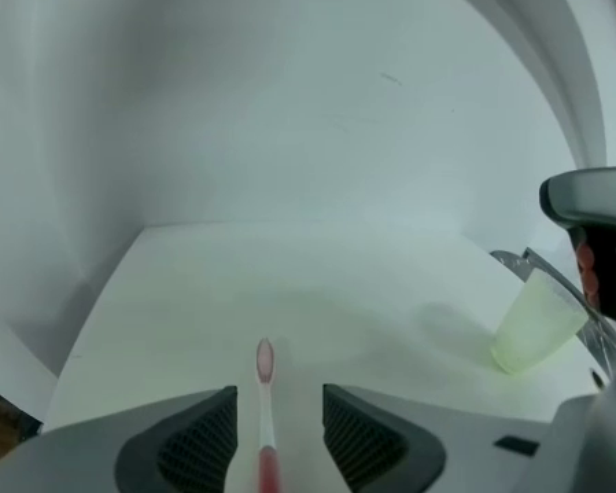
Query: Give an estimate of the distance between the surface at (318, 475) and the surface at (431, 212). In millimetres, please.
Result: 574
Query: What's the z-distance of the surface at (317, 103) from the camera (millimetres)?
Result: 314
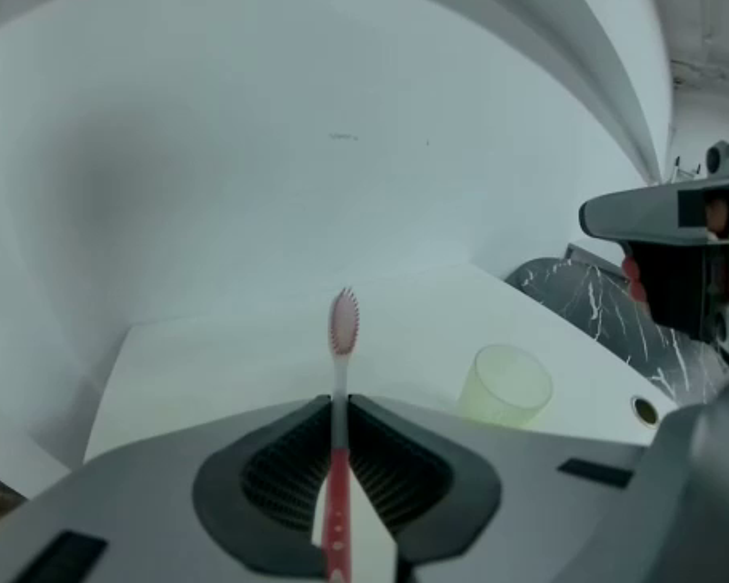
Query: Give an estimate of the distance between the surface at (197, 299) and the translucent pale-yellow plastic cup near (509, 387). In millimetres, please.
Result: 467
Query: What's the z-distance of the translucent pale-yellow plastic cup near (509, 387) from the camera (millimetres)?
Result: 227
